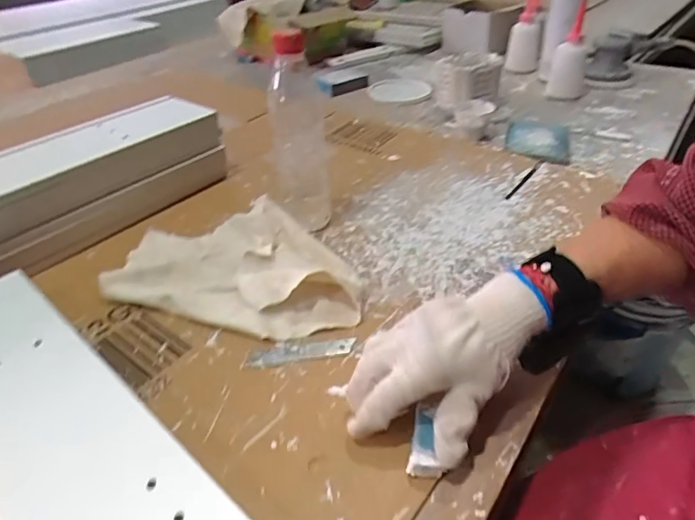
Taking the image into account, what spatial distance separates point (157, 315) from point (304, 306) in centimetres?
14.8

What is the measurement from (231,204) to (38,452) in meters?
0.385

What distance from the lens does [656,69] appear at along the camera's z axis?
98.7 cm

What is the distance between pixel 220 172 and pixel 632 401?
49.03 inches

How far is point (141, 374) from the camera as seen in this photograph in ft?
1.400

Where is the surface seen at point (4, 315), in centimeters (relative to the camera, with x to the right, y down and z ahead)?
(-31.0, 5.0, 43.7)

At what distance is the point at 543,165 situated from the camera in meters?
0.701

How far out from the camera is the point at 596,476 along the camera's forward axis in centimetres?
37.0

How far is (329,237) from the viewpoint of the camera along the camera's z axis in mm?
582

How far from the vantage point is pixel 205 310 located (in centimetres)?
47.6

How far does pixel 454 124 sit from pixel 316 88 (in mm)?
317

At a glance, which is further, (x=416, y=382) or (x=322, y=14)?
(x=322, y=14)

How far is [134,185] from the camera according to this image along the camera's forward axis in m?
0.611

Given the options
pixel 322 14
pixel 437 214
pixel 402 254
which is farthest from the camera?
pixel 322 14

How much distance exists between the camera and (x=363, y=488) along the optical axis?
0.337 metres

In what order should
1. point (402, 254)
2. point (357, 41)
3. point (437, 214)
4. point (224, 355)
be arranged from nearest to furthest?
point (224, 355), point (402, 254), point (437, 214), point (357, 41)

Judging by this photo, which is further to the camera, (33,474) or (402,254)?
(402,254)

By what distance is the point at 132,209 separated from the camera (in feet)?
2.015

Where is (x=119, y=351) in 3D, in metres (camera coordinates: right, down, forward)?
(-0.212, 0.084, 0.449)

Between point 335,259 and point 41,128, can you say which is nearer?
point 335,259

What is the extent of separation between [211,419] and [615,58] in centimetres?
102.0

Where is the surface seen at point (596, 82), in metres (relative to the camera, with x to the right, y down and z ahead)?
(0.473, -0.337, 0.918)

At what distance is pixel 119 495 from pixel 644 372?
1.403 meters
